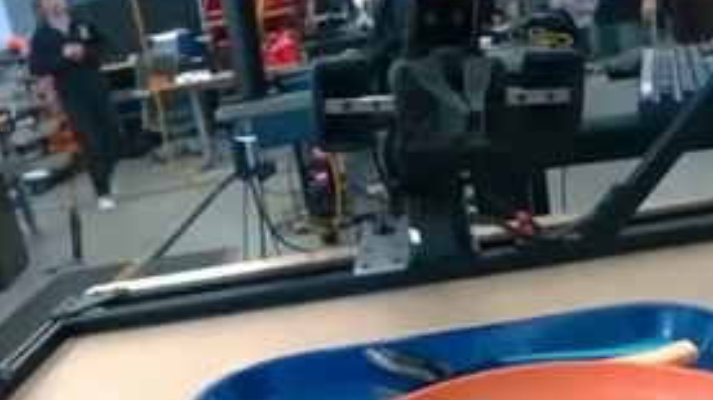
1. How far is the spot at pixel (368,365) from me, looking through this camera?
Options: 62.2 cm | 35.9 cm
62.2 cm
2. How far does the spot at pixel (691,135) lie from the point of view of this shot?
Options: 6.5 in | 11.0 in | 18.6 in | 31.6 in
31.6 in
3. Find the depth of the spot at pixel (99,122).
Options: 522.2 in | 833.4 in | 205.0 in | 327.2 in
205.0 in
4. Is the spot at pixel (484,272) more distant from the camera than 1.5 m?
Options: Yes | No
No
